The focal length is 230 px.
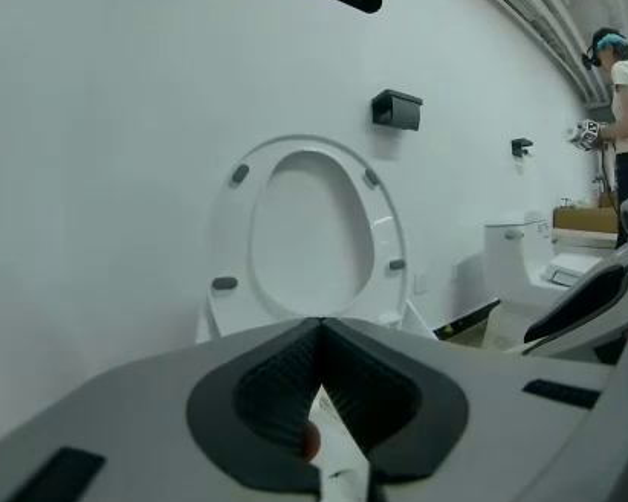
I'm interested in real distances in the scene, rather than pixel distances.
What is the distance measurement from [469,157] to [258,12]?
1.153 metres

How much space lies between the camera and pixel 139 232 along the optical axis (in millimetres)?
581

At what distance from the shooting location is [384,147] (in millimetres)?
783

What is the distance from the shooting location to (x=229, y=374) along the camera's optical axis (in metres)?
0.069

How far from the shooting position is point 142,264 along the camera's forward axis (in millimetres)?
599

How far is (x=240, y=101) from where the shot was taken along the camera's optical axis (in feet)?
1.959

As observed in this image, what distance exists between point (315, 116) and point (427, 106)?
556 millimetres

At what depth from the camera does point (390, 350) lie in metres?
0.082

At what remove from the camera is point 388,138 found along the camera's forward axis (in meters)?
0.782

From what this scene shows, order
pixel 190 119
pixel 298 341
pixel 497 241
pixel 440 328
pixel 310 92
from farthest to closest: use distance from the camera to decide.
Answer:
1. pixel 440 328
2. pixel 497 241
3. pixel 310 92
4. pixel 190 119
5. pixel 298 341

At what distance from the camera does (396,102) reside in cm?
65.6

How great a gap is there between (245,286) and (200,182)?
1.370 feet

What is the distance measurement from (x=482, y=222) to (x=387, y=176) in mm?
679

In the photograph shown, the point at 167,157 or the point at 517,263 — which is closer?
the point at 167,157

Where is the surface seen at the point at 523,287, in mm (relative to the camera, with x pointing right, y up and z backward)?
(783, -175, -693)

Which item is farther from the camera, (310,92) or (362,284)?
(310,92)

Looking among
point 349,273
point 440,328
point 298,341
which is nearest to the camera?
point 298,341

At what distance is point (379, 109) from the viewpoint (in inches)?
28.00

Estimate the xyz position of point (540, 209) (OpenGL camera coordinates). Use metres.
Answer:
(1.777, 0.243, -1.327)

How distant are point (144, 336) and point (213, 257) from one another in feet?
1.760

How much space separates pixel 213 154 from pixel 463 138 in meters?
1.131

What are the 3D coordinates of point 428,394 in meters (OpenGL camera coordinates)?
(0.030, -0.041, -0.056)
